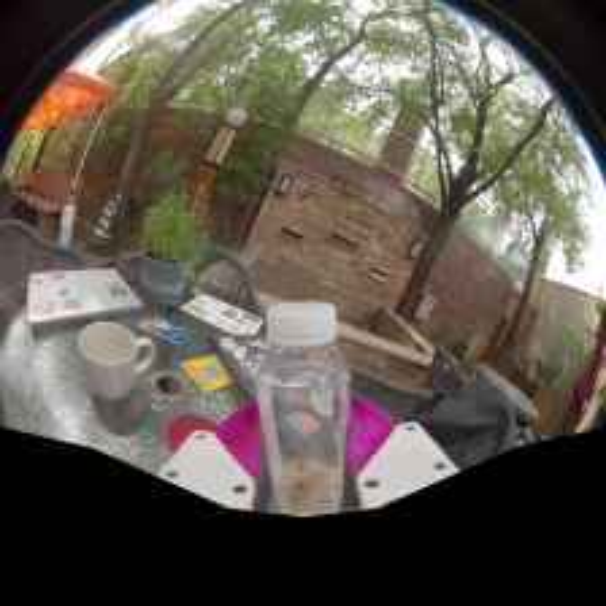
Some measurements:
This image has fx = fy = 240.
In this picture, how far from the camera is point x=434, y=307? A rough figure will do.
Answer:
3.6 m
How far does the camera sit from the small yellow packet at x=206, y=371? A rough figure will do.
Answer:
0.4 m
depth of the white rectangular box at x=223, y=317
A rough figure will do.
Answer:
0.6 m
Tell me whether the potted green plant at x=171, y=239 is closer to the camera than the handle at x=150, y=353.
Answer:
nope
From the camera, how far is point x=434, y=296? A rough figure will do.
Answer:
3.5 m
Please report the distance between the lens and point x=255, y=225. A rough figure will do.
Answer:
2.9 m
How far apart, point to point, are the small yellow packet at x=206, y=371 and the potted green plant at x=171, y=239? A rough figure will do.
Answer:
0.3 m
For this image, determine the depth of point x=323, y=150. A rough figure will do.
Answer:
2.6 m
